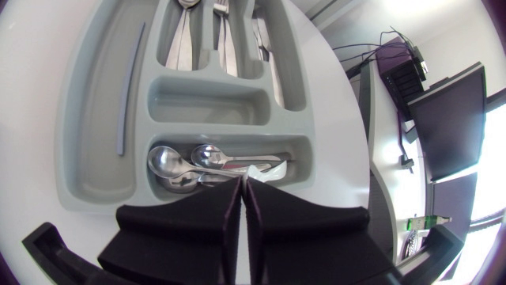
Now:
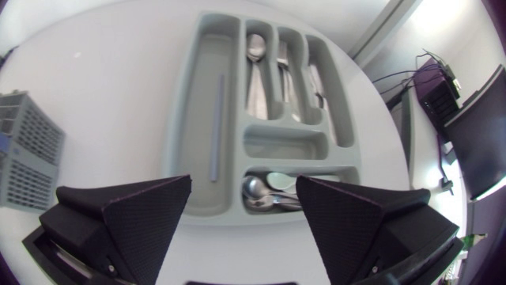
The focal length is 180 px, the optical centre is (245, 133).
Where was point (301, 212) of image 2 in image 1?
hidden
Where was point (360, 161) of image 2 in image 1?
[312, 129]
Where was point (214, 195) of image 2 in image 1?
[122, 174]
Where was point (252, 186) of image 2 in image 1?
[163, 161]
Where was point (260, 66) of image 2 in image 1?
[192, 13]
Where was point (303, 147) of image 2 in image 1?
[237, 109]
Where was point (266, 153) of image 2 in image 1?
[187, 115]
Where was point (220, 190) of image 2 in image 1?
[129, 167]
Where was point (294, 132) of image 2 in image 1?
[224, 88]
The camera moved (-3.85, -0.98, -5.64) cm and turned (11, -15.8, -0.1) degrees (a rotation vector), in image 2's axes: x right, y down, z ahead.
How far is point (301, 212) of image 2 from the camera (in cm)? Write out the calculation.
Same point in image 1: hidden, so can't triangulate
Depth ≈ 20.1 cm
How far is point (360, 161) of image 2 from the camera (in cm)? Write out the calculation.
Same point in image 1: (312, 129)
Lens distortion: too large to triangulate
Depth ≈ 24.5 cm
